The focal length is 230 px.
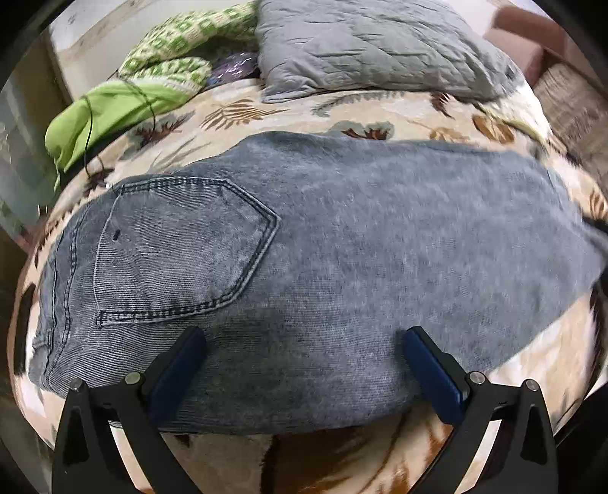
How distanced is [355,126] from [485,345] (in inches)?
11.14

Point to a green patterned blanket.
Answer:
(175, 53)

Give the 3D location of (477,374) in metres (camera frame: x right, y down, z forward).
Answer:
(0.065, 0.042, 0.061)

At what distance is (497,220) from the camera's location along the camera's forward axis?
13.8 cm

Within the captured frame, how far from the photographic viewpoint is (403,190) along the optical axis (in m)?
0.158

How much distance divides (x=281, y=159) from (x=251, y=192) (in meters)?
0.048

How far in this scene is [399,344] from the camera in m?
0.103

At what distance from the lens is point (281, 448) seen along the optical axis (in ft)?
0.286

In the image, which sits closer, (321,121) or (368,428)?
(368,428)

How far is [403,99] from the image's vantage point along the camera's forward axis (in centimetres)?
32.7

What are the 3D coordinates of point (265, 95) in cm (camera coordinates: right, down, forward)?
(-7.4, -32.7, 37.1)

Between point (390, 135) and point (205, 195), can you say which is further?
point (390, 135)

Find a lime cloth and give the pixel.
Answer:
(98, 110)

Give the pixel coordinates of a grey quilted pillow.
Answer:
[372,46]

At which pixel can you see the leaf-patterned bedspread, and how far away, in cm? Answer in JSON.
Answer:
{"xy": [247, 114], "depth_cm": 32.7}

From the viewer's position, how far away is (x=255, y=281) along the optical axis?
0.124 metres

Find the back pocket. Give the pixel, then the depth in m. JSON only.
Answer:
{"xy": [182, 247], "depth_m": 0.132}

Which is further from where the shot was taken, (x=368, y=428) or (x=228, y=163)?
(x=228, y=163)

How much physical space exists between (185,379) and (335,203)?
134mm

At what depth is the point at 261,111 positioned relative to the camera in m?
0.327

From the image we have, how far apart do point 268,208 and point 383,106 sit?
310 mm

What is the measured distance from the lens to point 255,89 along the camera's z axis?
39.4 centimetres
